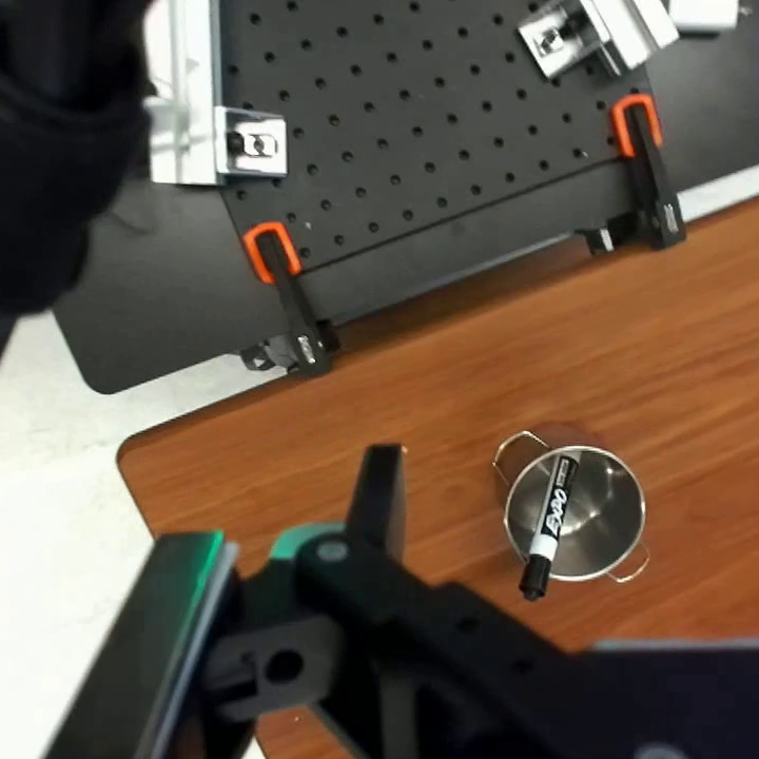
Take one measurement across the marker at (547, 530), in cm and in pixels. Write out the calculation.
Physical size ≈ 10.5 cm
Edges: (529, 600), (568, 453)
Size in the image = √((568 - 529)² + (600 - 453)²) = 152 px
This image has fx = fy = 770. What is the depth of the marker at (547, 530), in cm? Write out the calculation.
Distance = focal length × physical size / size in the image = 770 × 10.5 / 152 = 53.2 cm
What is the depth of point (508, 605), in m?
0.598
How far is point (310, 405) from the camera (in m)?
0.552
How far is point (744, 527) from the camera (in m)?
0.607
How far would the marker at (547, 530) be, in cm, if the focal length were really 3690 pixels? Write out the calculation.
Distance = focal length × physical size / size in the image = 3690 × 10.5 / 152 = 254.9 cm
